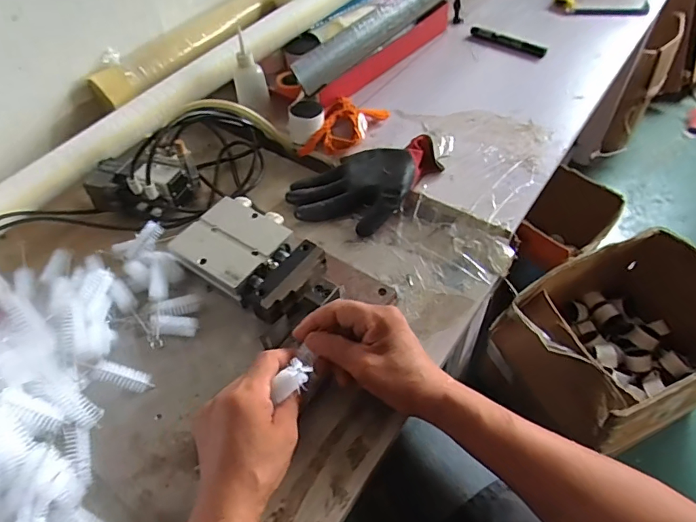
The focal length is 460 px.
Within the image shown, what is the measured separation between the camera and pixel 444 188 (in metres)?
0.61

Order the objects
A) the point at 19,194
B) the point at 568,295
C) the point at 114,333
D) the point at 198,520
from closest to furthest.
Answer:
the point at 198,520, the point at 114,333, the point at 19,194, the point at 568,295

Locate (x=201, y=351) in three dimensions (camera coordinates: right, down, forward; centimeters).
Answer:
(-15.4, 9.5, 48.7)

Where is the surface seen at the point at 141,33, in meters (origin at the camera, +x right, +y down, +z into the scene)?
(-0.321, -0.355, 0.722)

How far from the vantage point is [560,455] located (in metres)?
0.38

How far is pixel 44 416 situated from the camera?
0.39 m

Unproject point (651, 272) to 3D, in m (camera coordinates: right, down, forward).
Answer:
(0.719, 0.026, 1.093)

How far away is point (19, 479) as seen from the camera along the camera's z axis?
35.0 centimetres

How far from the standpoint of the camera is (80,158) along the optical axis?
24.54 inches

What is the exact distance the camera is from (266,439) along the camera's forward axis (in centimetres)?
36.3

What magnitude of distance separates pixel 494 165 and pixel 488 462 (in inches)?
15.43

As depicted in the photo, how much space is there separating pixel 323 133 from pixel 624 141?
1.62 m

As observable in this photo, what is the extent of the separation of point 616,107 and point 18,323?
181.1cm

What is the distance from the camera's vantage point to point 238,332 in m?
0.50

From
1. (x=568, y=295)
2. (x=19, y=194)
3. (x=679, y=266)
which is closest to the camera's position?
(x=19, y=194)

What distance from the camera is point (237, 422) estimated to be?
1.176 feet

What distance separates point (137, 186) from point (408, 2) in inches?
21.49

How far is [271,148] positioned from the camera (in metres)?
0.72

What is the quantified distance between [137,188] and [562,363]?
0.79 meters

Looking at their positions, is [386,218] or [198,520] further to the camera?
[386,218]

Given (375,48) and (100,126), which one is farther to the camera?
(375,48)

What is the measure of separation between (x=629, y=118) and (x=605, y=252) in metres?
0.99

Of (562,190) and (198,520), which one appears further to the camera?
(562,190)
